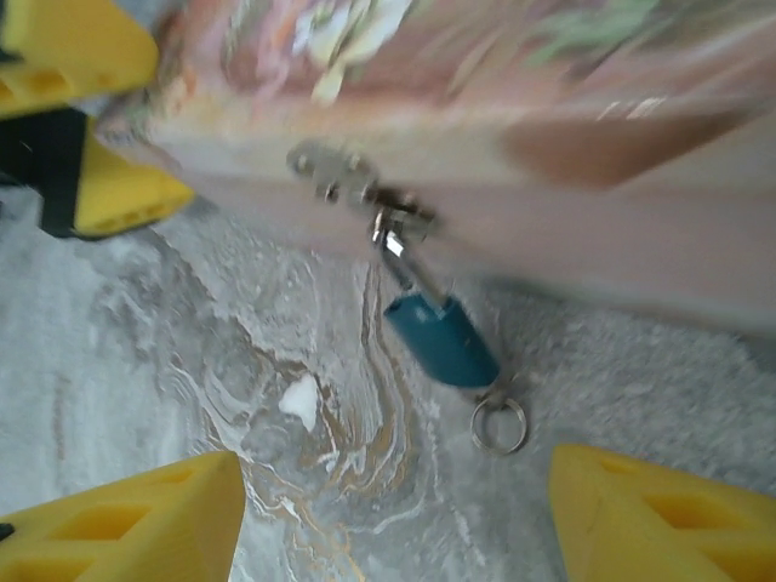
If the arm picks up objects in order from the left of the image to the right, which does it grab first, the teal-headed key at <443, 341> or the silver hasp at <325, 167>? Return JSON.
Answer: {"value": "the silver hasp"}
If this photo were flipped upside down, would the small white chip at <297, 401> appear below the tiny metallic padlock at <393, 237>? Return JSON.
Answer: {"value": "no"}
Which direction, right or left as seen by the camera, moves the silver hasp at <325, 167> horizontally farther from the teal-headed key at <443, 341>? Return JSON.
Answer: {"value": "left"}
